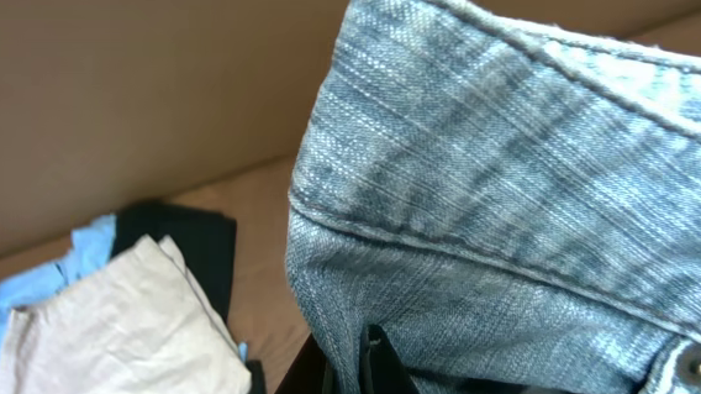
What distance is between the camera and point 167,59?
387 millimetres

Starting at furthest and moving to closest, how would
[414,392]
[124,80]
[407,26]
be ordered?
[124,80]
[407,26]
[414,392]

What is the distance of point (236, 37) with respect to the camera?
1.274 feet

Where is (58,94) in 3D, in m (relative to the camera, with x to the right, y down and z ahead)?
(-0.284, -0.100, 0.385)

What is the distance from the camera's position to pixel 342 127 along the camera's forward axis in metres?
0.088

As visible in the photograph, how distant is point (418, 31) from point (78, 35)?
0.365 meters

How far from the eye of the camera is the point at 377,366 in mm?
71

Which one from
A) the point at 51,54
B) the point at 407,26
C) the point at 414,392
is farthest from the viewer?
the point at 51,54

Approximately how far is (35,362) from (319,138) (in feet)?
2.131

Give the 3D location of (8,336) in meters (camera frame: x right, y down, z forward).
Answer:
(-0.452, 0.184, 0.519)

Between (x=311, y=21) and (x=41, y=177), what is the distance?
1.288ft

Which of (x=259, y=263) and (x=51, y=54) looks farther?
(x=259, y=263)

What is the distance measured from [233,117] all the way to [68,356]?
15.30 inches

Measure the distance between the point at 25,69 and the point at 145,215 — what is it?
28.7 cm

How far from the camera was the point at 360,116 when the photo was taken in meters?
0.088

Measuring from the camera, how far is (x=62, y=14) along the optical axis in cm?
31.4

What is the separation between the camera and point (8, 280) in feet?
2.002

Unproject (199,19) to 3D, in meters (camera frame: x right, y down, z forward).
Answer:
(-0.134, -0.158, 0.355)

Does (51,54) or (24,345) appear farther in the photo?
(24,345)

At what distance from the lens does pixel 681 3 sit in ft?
1.979

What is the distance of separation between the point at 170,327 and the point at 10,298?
0.286m

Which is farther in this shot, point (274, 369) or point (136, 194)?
point (136, 194)

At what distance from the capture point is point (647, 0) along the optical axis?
57.2 centimetres
